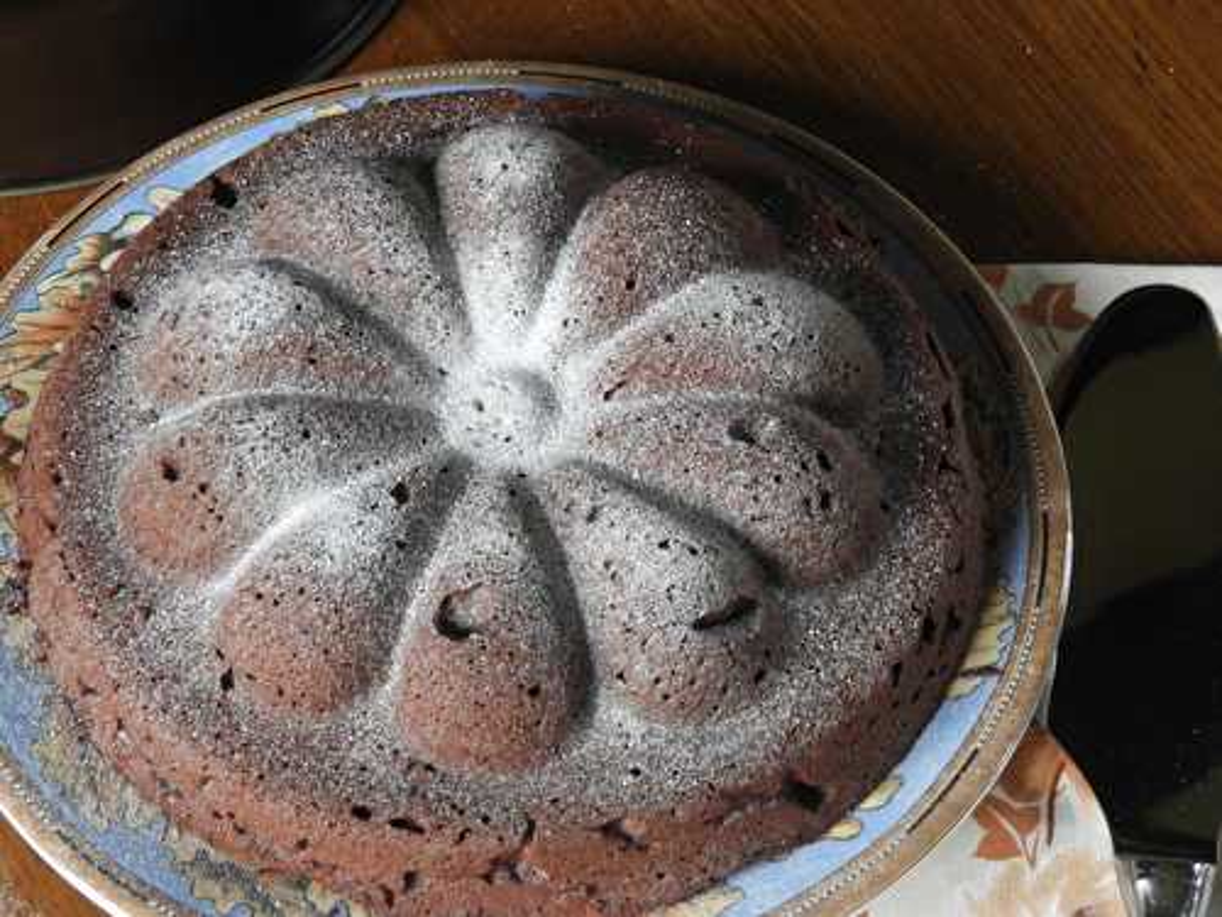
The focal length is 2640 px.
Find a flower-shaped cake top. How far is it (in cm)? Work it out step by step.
Pixel: (507, 448)
Edge pixels: (140, 441), (873, 463)
Apparent size = sqrt((873 - 140)^2 + (463 - 441)^2) = 733 px
Real size: about 18.0 cm
Depth = focal length * real size / apparent size = 2640 * 18.0 / 733 = 64.8 cm
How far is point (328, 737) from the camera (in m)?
0.635
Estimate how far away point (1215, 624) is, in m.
0.705
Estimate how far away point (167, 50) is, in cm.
78.2
